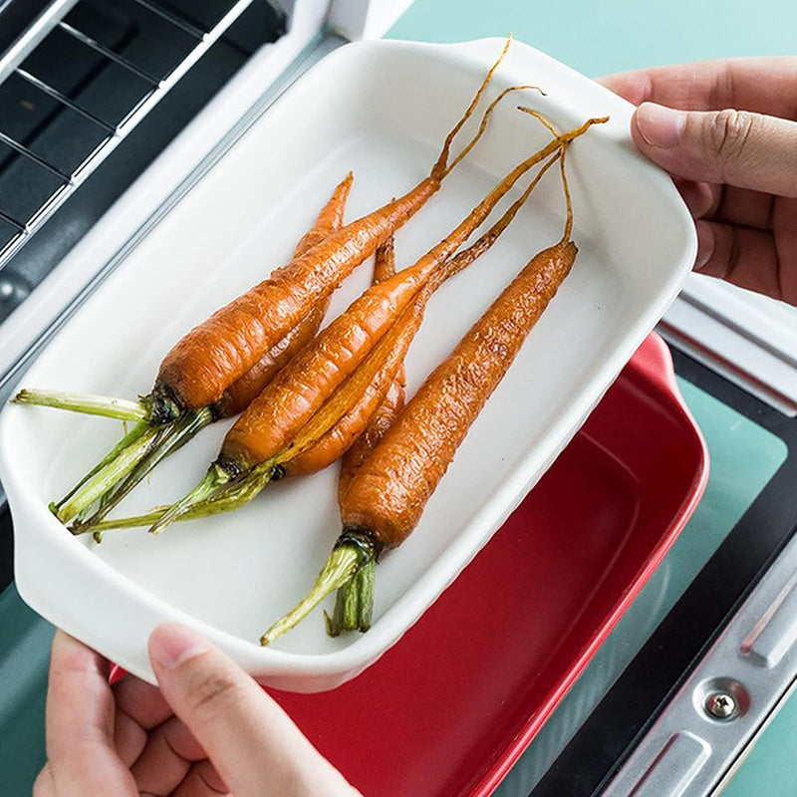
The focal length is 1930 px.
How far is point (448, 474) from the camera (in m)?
0.58
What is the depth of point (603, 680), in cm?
64.9
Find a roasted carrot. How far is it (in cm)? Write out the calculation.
Location: (428, 441)
Endpoints: (269, 641), (564, 142)
Size in the image = √((564 − 269)² + (641 − 142)²) = 580 px
True size ≈ 17.0 cm
Depth = focal length × true size ÷ size in the image = 1930 × 17.0 ÷ 580 = 56.6 cm
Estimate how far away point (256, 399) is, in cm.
56.9
